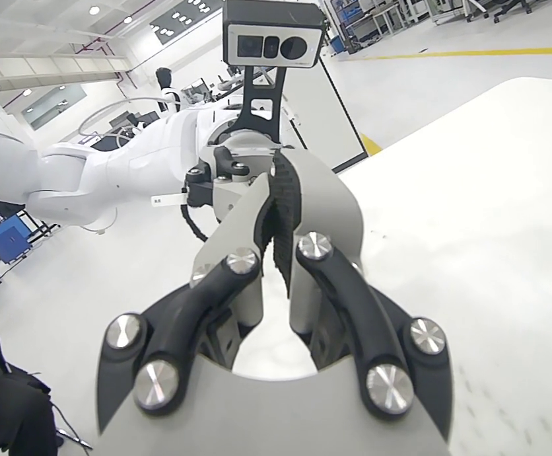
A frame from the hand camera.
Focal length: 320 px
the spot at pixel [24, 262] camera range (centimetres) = 442
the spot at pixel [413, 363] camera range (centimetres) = 7
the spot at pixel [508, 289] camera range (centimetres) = 26
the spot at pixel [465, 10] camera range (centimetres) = 330
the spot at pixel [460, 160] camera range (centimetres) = 42
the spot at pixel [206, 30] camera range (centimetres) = 508
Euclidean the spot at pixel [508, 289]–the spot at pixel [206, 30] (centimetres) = 617
